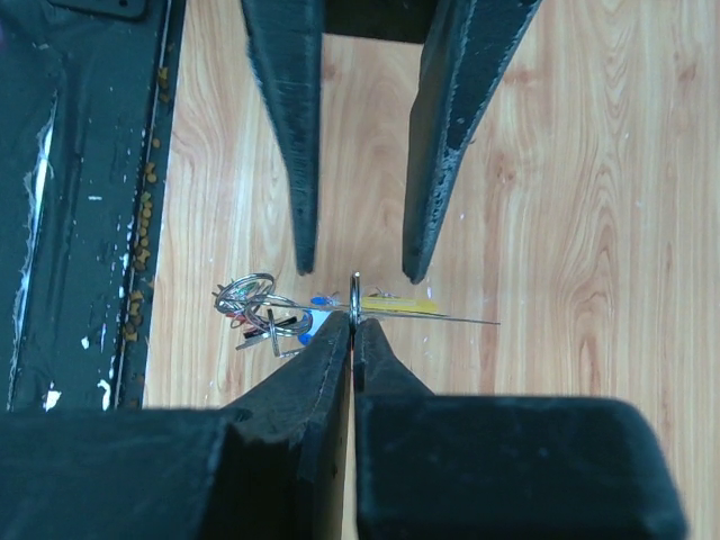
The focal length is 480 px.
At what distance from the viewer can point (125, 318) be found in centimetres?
35.9

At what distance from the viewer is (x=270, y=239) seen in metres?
0.376

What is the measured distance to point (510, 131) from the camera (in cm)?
41.8

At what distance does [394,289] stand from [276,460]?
0.346m

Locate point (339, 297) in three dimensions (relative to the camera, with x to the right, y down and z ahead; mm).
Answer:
(-16, 22, 382)

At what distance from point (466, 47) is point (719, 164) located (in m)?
0.483

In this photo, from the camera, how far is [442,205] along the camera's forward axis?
0.123 metres

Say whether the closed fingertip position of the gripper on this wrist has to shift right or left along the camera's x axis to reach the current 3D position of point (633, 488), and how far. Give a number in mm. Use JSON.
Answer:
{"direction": "right", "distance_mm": 19}

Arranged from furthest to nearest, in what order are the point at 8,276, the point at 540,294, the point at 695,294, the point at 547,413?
the point at 695,294
the point at 540,294
the point at 8,276
the point at 547,413

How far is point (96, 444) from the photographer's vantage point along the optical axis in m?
0.033

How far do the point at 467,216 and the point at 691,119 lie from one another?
10.03 inches

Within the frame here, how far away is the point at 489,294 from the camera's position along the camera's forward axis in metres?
0.404

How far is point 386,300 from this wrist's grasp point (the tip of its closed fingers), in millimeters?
238

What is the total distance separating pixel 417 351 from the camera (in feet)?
1.279

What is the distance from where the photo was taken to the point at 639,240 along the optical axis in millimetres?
433

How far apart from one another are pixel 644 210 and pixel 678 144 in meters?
0.078

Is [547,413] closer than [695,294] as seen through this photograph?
Yes

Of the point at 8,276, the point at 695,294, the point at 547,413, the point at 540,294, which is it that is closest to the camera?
the point at 547,413

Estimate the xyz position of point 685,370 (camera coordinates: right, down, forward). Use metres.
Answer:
(0.299, 0.092, 0.431)

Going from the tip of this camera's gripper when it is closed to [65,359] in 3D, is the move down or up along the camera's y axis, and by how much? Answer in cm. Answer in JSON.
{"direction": "down", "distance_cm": 4.6}

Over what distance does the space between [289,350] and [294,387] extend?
286 millimetres

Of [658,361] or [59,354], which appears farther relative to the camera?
[658,361]

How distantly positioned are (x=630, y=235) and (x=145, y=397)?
42.9 cm

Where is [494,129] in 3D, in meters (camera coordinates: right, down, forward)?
(0.118, -0.122, 0.416)

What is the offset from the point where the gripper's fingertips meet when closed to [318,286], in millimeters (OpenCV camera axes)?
(-30, -4, 231)

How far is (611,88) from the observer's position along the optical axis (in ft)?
1.442

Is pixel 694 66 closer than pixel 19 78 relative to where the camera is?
No
